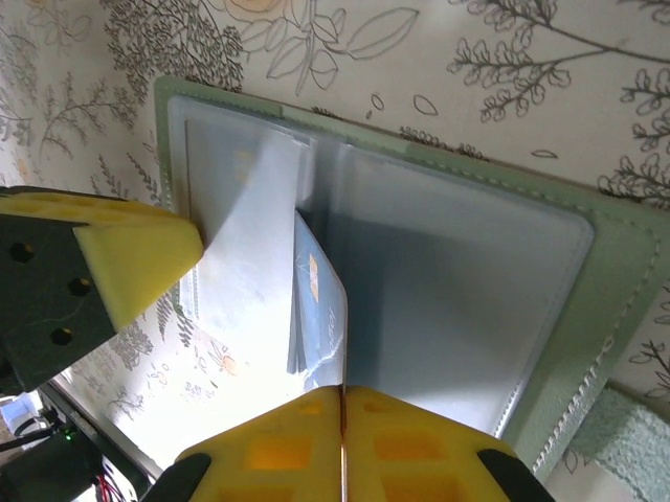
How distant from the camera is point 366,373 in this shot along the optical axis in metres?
0.137

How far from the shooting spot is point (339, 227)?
0.123 meters

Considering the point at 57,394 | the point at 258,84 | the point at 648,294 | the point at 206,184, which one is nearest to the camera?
the point at 648,294

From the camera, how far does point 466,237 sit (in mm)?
102

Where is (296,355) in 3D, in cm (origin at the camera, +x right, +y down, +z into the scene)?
(-1.6, 4.0, 15.7)

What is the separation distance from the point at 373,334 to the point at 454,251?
41 mm

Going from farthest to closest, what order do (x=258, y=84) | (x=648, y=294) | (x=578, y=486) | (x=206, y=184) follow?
(x=206, y=184) > (x=258, y=84) > (x=578, y=486) > (x=648, y=294)

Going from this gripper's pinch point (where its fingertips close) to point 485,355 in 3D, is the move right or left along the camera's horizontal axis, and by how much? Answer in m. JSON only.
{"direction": "right", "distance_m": 0.038}

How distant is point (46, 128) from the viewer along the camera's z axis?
23.0cm

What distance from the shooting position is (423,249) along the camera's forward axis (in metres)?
0.110

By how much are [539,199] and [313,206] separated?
63mm

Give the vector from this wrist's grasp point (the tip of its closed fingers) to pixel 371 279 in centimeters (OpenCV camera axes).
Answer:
(0.9, -2.7, 2.9)

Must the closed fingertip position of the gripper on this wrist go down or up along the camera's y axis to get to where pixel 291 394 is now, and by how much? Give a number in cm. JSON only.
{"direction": "down", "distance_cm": 2.4}

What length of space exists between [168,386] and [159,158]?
145 millimetres

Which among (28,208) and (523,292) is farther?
(28,208)

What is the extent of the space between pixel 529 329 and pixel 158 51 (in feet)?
0.508

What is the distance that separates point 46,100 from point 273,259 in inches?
6.93

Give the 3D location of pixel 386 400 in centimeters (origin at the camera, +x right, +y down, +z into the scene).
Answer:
(1.0, 3.0, 8.1)

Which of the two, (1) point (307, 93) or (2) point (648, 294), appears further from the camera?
(1) point (307, 93)

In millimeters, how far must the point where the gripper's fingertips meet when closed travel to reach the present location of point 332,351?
23

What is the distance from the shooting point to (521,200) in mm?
91

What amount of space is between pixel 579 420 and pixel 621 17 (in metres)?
0.088

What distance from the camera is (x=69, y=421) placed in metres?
0.398

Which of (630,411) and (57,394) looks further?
(57,394)

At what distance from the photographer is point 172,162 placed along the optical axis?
0.534ft

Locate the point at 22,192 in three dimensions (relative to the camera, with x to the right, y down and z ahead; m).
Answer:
(-0.112, -0.020, 0.143)

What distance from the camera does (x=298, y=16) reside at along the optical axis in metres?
0.110
